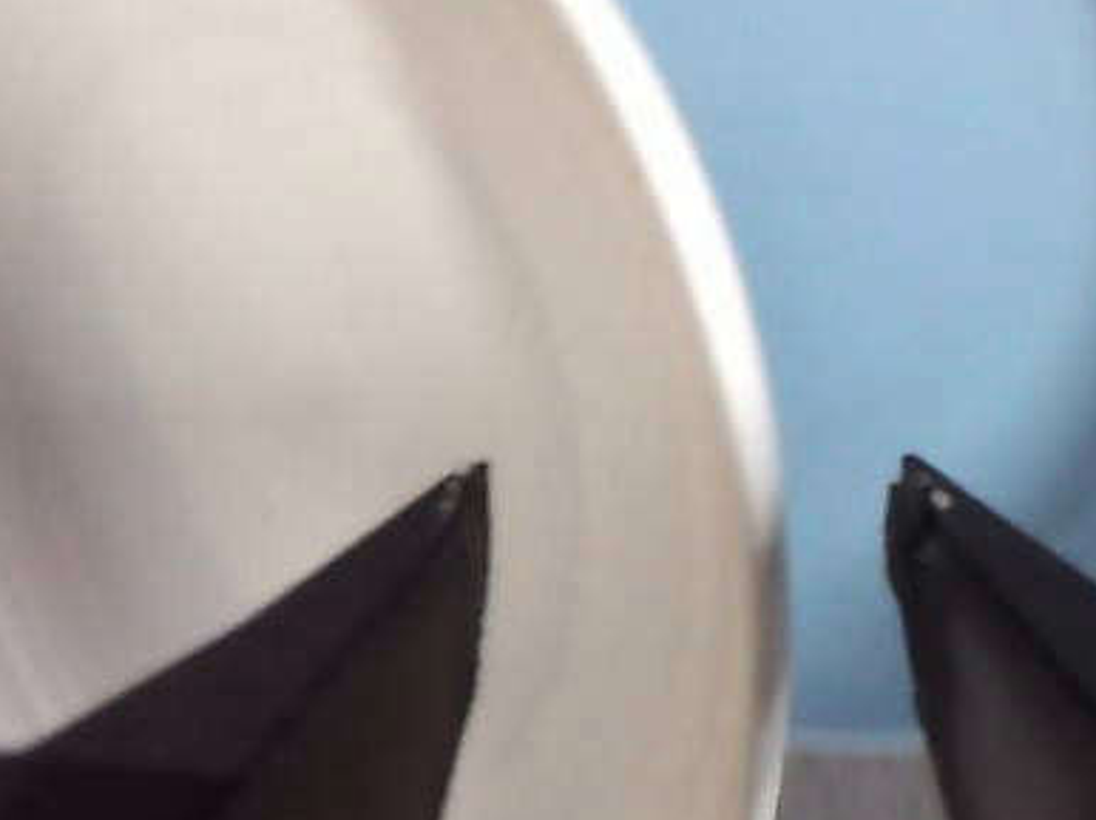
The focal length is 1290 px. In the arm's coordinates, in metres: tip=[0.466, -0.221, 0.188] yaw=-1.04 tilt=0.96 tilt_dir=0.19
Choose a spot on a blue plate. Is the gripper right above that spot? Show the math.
Blue plate: at (1012, 129)
Going straight down, the gripper lands at: (653, 529)
Offset right in the picture ≈ 0.088 m
Offset up in the picture ≈ 0.099 m
Picture right, in the arm's axes = (cos(yaw), sin(yaw)) = (cos(-1.04), sin(-1.04)) = (0.506, -0.862)
Picture up, in the arm's axes = (-sin(yaw), cos(yaw)) = (0.862, 0.506)
Move = offset right × picture right + offset up × picture up = 0.088 × (0.506, -0.862) + 0.099 × (0.862, 0.506) = (0.130, -0.026) m
Goal = tip + move = (0.466, -0.221) + (0.130, -0.026) = (0.596, -0.247) m
Length of the move = √(0.130² + (-0.026)²) = 0.133 m
Lined up (within 0.02 m)? 0.133 ≥ 0.02, so no
